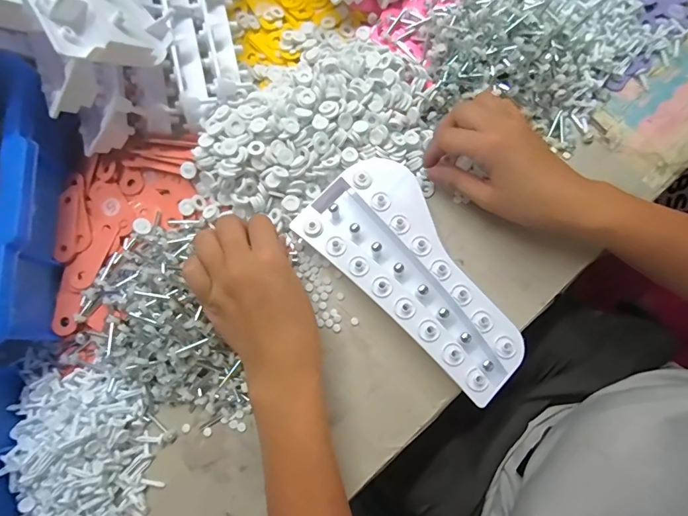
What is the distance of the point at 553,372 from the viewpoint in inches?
16.96

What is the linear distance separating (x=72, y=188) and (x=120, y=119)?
89 millimetres

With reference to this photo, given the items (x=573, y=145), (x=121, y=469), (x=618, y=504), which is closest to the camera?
(x=618, y=504)

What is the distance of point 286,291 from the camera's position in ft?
1.037

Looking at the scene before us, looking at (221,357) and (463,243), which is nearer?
(221,357)

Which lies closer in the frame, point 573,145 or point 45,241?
point 45,241

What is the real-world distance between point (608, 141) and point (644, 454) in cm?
29.7

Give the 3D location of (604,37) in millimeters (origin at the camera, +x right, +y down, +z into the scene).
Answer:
(267, -227, 416)

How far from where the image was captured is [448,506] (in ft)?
1.360

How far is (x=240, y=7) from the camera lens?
46.5 cm

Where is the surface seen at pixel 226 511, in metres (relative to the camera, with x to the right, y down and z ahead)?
(-0.100, 0.217, 0.346)

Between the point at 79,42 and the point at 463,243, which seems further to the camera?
the point at 463,243

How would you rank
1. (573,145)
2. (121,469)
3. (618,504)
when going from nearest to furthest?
(618,504), (121,469), (573,145)

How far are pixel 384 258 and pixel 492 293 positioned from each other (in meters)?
0.111

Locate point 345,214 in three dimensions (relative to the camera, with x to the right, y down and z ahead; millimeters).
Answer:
(2, -44, 401)

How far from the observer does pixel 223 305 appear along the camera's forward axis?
31.3 centimetres

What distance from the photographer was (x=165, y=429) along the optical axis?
14.33 inches

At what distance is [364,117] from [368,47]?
0.249ft

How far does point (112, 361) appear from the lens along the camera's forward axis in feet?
1.170

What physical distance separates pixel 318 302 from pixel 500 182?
7.65 inches

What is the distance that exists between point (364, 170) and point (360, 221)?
4.9 cm

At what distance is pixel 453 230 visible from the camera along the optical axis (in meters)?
0.407

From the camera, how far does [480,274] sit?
39.9cm
